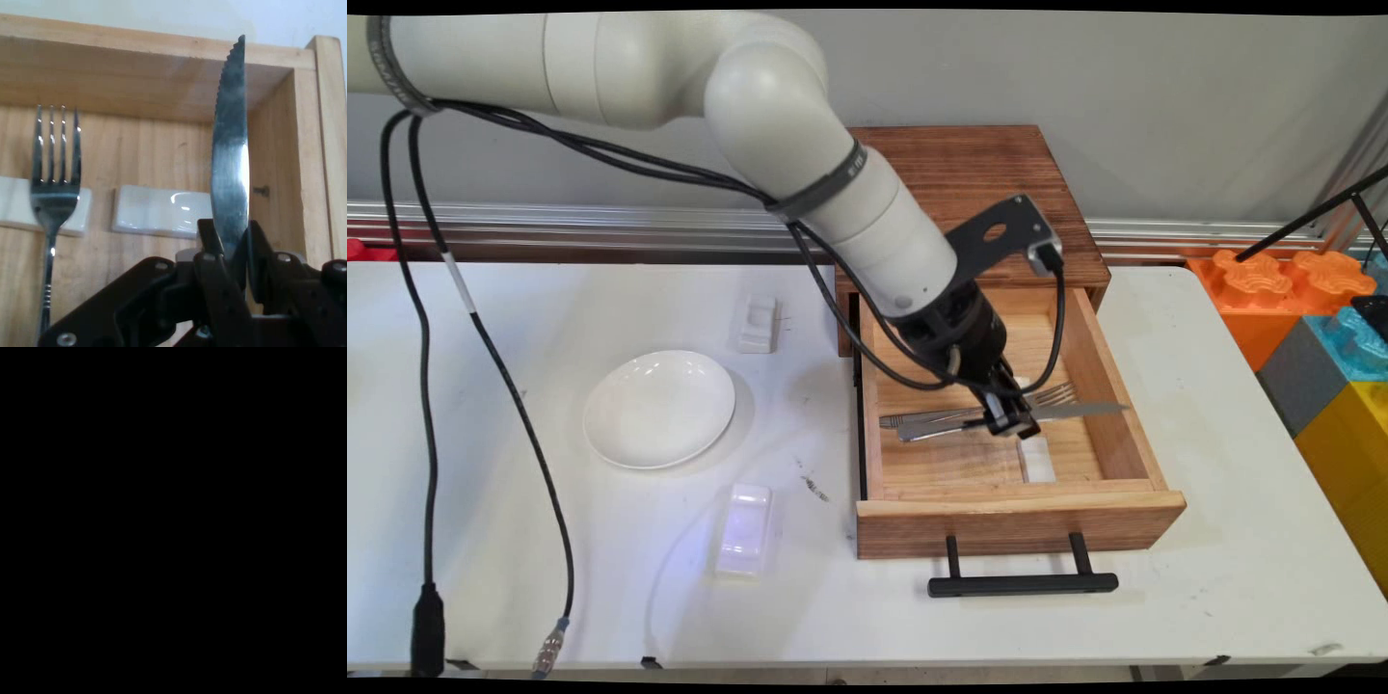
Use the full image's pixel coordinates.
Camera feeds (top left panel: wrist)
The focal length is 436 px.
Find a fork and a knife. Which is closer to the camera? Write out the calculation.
Fork: at (54, 210), depth ≈ 28.8 cm
Knife: at (230, 174), depth ≈ 16.9 cm
Compare the depths: 16.9 < 28.8
Closer to the camera: knife
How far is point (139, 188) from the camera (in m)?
0.307
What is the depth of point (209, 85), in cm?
29.2
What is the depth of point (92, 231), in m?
0.309
